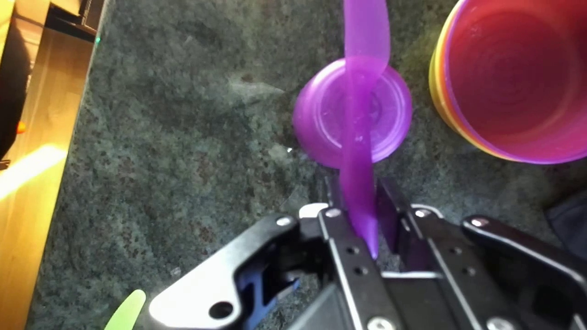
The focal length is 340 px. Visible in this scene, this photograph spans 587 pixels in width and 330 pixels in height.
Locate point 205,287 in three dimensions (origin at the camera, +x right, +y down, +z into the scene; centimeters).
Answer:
(-2.4, 3.2, 8.9)

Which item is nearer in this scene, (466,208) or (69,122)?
(466,208)

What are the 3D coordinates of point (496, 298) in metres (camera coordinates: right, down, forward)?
(0.046, 0.031, 0.078)

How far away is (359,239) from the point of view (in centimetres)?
10.4

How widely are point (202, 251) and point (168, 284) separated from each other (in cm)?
4.0

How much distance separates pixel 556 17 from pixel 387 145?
161 mm

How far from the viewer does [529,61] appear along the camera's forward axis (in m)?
0.23

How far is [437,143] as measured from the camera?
256 mm

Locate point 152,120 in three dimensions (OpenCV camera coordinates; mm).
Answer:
(-112, -36, 262)

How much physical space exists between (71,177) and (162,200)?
0.246 feet

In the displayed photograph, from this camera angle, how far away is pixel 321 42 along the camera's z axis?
0.25 m

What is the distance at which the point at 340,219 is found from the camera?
0.12m

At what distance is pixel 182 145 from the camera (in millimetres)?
263

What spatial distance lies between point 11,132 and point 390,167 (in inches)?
20.38

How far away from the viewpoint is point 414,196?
0.26 metres

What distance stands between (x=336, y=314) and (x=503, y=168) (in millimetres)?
232

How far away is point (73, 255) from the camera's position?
275 millimetres

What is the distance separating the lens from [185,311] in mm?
81

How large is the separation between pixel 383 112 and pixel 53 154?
55.41 inches

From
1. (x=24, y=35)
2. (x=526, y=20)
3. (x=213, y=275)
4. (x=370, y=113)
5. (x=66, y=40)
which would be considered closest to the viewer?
(x=213, y=275)

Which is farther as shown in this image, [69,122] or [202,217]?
[69,122]

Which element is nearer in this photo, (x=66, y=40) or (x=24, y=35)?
(x=24, y=35)

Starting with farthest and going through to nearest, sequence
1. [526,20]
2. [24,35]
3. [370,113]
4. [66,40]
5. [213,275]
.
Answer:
[66,40] > [24,35] > [526,20] > [370,113] > [213,275]
